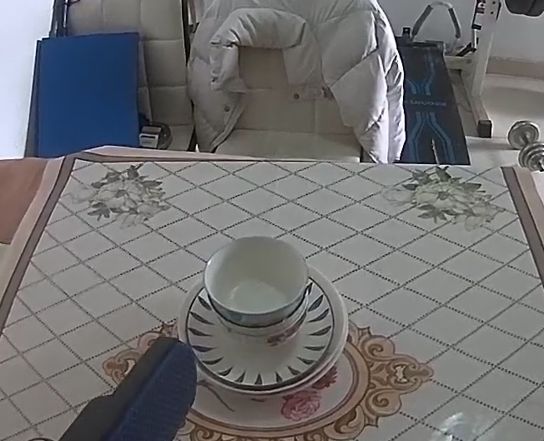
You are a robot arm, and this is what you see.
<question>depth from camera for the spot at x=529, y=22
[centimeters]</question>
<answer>220.6 cm.</answer>
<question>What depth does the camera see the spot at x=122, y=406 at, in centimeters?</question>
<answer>9.8 cm.</answer>
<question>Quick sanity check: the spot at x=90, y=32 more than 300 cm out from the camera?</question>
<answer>No.</answer>
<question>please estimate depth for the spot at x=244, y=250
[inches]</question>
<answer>23.3 in.</answer>
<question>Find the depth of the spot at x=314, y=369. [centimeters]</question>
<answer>55.0 cm.</answer>
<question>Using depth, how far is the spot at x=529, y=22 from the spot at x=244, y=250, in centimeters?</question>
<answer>230.3 cm.</answer>
